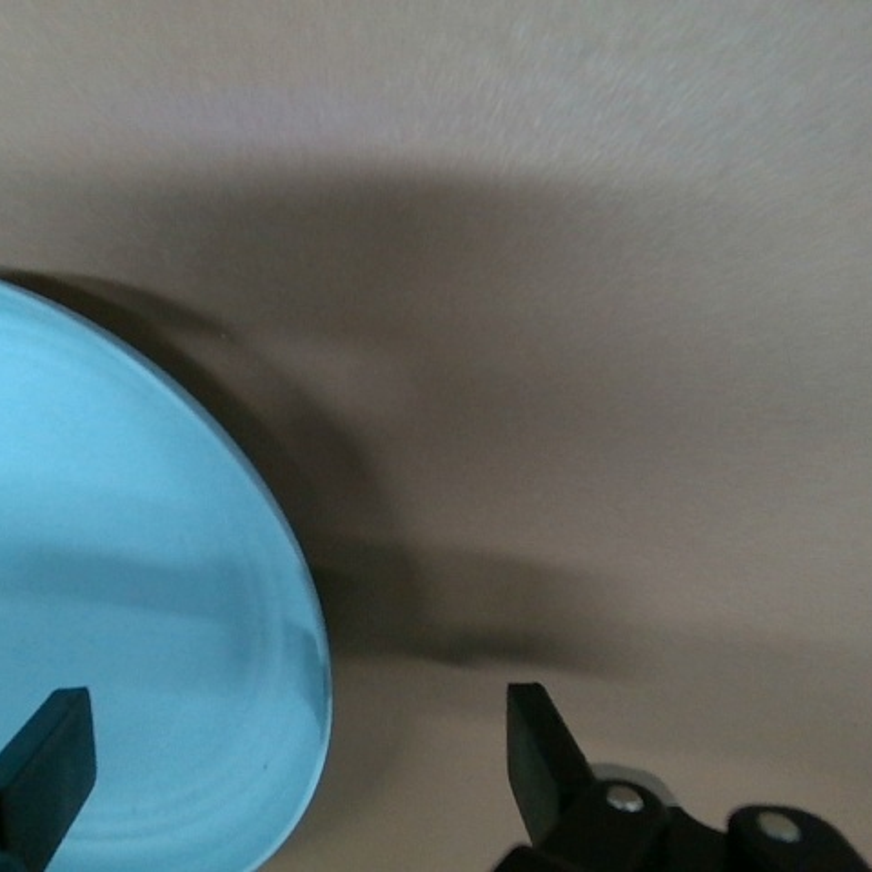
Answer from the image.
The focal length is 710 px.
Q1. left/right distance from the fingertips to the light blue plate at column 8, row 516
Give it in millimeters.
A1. Left 84 millimeters.

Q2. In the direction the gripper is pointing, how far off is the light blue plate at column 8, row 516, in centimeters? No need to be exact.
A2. About 4 centimeters.

